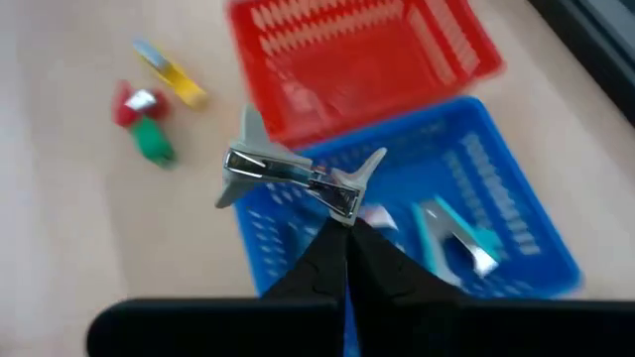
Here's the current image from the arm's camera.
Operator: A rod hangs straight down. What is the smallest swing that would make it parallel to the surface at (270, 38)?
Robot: 13 degrees
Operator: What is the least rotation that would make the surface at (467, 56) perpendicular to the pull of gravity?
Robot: 82 degrees
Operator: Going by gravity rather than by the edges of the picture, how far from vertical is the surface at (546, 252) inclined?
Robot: 11 degrees
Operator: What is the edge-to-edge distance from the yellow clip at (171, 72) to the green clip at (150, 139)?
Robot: 1.1 in
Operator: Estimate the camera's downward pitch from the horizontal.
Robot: 72 degrees
